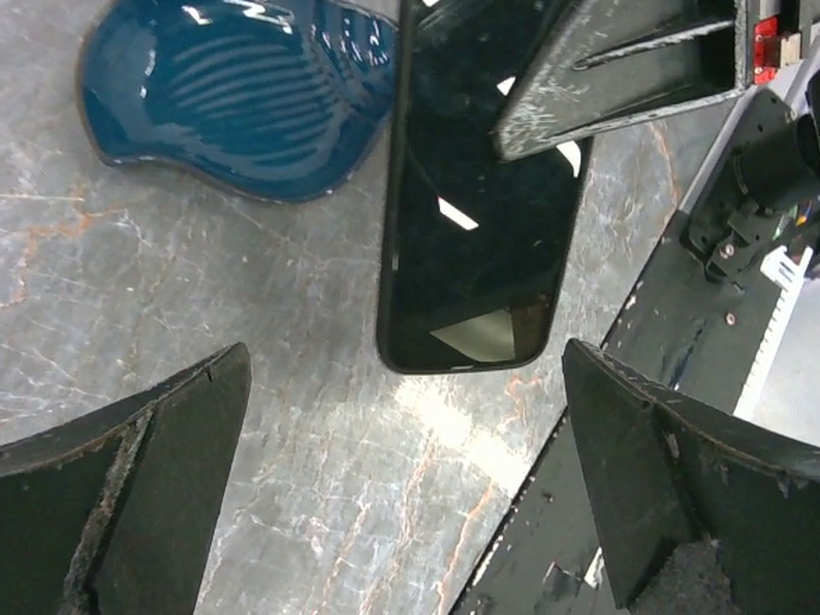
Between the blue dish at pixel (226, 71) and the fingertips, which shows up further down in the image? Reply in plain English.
In the image, the fingertips appear further down.
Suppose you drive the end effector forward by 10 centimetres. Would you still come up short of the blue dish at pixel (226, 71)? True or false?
True.
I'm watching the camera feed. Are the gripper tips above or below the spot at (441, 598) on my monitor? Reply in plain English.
In the photo, the gripper tips are above the spot at (441, 598).
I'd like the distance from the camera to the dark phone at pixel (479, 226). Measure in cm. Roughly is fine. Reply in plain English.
Roughly 21 centimetres.
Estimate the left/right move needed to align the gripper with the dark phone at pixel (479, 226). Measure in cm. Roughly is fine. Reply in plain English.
I'd say 3 centimetres to the right.
